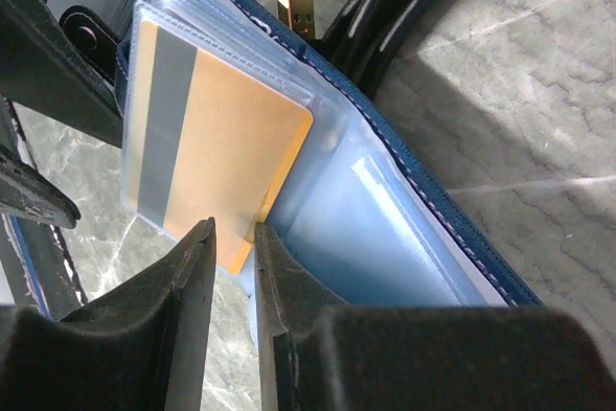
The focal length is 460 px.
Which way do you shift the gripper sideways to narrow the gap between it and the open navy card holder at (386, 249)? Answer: right
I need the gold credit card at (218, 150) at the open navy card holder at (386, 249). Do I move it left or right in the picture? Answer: right
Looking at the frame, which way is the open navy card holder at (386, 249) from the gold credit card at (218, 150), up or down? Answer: down
